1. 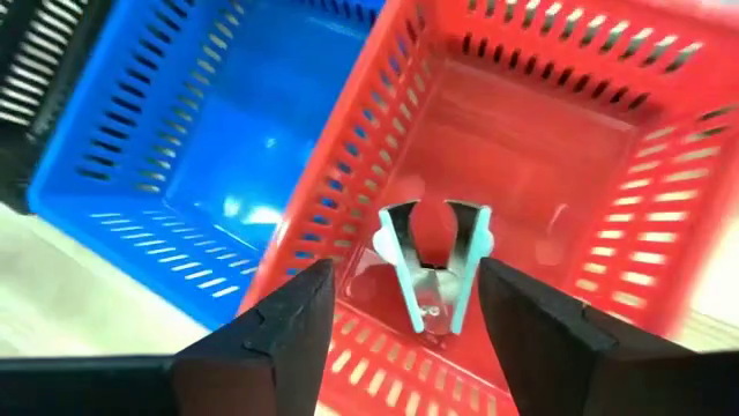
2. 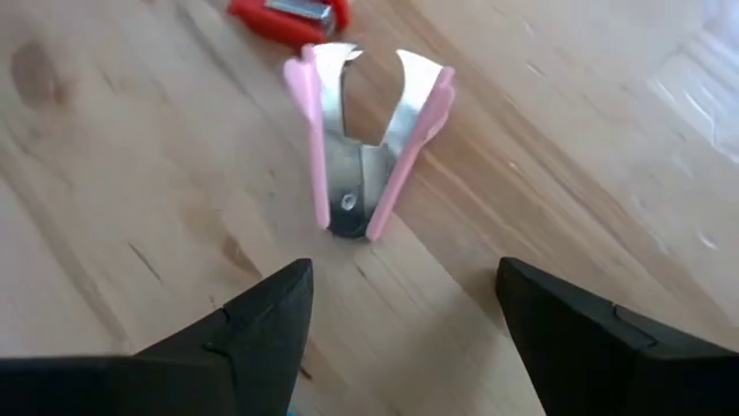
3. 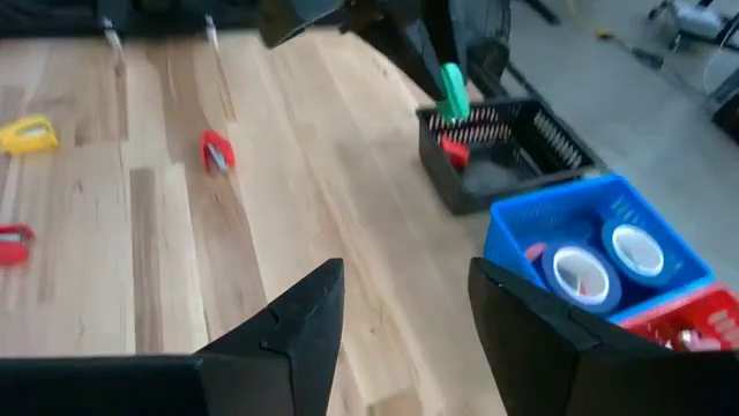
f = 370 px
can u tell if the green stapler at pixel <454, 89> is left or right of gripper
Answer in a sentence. That's right.
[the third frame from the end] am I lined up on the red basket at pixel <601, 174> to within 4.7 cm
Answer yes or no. no
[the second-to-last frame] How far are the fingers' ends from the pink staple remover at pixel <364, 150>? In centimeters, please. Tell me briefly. Around 4.0 cm, I'd say.
